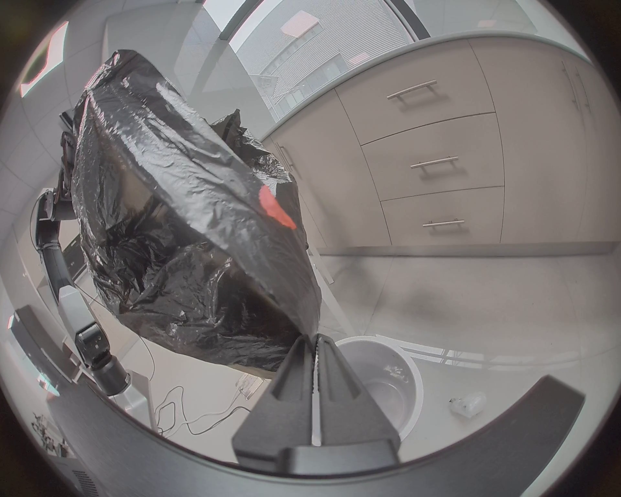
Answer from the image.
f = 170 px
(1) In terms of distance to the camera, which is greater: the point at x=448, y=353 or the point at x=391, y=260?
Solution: The point at x=391, y=260.
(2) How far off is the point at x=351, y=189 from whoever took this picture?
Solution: 0.657 meters.
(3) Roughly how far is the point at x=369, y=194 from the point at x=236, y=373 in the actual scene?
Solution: 0.972 meters.
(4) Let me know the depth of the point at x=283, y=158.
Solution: 0.727 meters.
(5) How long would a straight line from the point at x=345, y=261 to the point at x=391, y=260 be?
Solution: 0.268 meters.
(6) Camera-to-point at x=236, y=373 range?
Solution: 0.622 meters.
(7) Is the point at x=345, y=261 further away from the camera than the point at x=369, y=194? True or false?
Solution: True.
